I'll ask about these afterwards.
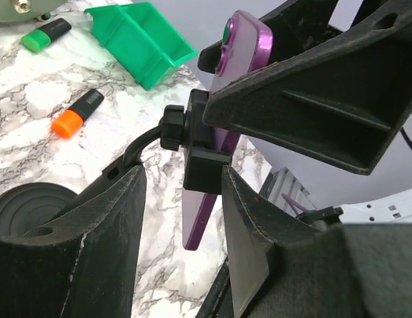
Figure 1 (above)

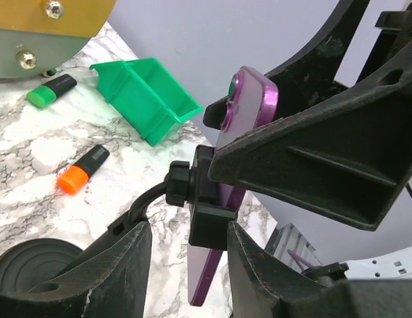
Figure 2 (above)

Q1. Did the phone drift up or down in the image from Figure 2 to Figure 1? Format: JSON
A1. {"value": "up"}

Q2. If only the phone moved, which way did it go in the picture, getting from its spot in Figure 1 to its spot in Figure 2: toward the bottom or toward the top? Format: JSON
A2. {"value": "toward the bottom"}

